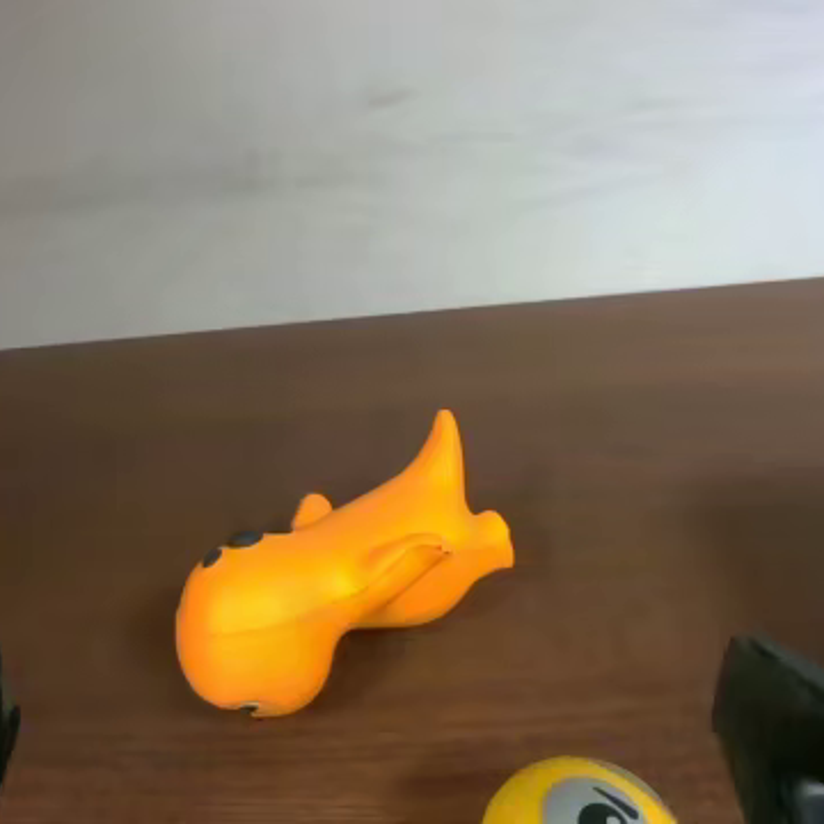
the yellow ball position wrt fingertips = 5.2cm to the right; 10.2cm down; 6.0cm forward
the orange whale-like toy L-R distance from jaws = 0.2cm to the right
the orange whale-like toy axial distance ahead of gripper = 15.8cm
